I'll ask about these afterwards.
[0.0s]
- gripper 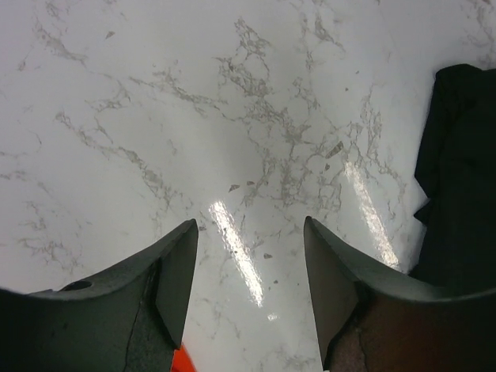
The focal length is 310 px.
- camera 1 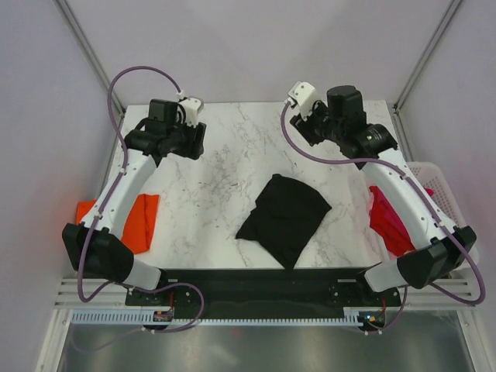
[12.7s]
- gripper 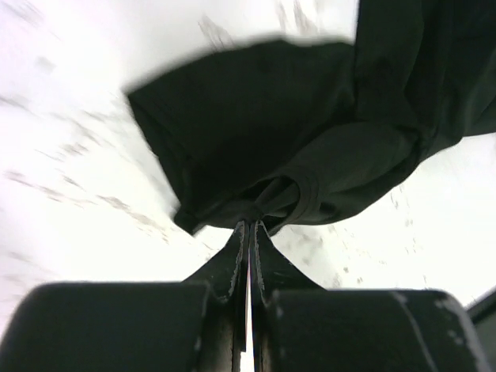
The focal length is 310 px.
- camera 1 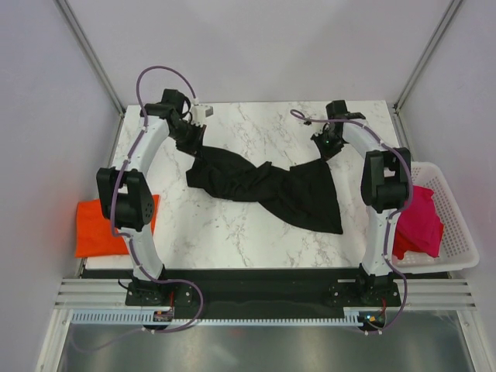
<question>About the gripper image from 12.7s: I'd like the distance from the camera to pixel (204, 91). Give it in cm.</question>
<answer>Approx. 30.6 centimetres.</answer>
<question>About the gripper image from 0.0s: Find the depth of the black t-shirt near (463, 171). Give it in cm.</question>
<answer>Approx. 33.1 centimetres.</answer>
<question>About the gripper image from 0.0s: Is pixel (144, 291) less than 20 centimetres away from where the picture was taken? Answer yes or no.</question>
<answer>Yes.</answer>
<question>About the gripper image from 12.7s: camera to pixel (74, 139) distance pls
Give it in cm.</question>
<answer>Approx. 30.2 centimetres.</answer>
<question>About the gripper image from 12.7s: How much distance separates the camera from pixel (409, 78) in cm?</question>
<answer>Approx. 31.5 centimetres.</answer>
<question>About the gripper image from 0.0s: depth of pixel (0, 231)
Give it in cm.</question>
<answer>Approx. 37.9 centimetres.</answer>
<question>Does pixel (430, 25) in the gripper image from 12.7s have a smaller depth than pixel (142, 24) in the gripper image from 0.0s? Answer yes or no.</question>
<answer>Yes.</answer>
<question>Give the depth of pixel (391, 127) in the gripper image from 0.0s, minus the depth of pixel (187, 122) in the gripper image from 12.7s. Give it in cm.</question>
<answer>4.7 centimetres.</answer>
